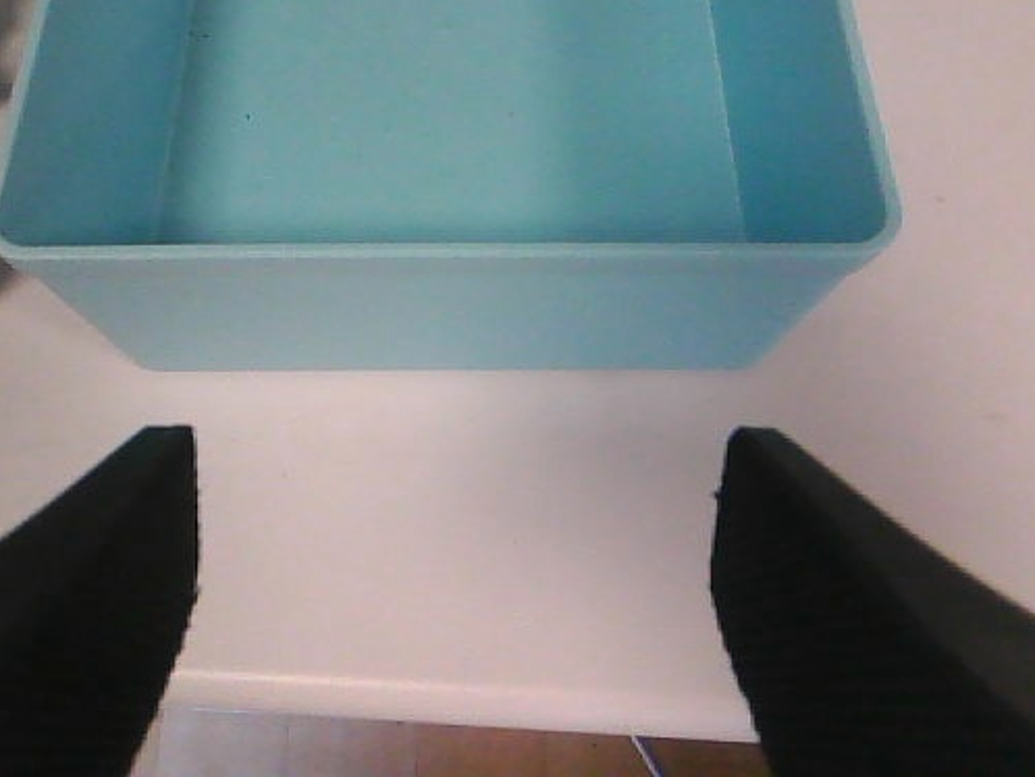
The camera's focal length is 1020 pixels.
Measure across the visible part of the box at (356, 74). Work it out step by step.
Real span: about 23.6 cm
Edges: (23, 74), (863, 74)
Span in the image = 863 - 23 = 840 px
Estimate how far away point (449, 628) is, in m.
0.327
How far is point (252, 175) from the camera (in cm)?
39.3
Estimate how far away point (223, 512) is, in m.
0.345
